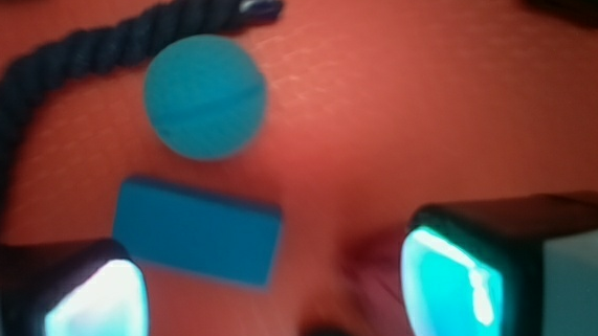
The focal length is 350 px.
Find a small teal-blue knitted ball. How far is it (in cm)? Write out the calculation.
Location: (206, 95)
Edge pixels: (205, 36), (205, 159)
Span in pixels = 159 - 36 = 123 px
Real span: about 4.0 cm
Depth = focal length * real span / span in pixels = 350 * 4.0 / 123 = 11.4 cm
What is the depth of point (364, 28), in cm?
13.8
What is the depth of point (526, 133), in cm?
14.1
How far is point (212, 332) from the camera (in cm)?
14.3
